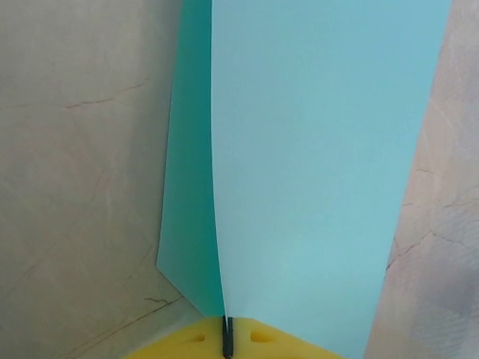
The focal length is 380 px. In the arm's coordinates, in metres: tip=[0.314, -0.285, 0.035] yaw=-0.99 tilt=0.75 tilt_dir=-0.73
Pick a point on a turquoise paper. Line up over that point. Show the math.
Turquoise paper: pixel (187, 259)
Going straight down, the gripper lands at: (191, 312)
Error right in the image ≈ -0.001 m
Error up in the image ≈ 0.017 m
Image right, in the arm's axes = (cos(yaw), sin(yaw)) = (cos(-0.99), sin(-0.99)) = (0.549, -0.836)
Image up, in the arm's axes = (-sin(yaw), cos(yaw)) = (0.836, 0.549)
Move = error right × image right + error up × image up = -0.001 × (0.549, -0.836) + 0.017 × (0.836, 0.549) = (0.014, 0.010) m
New position = tip + move = (0.314, -0.285) + (0.014, 0.010) = (0.328, -0.275) m
Distance to move = √(0.014² + 0.010²) = 0.017 m
Lined up before moving (within 0.02 m)? 0.017 < 0.02, so yes
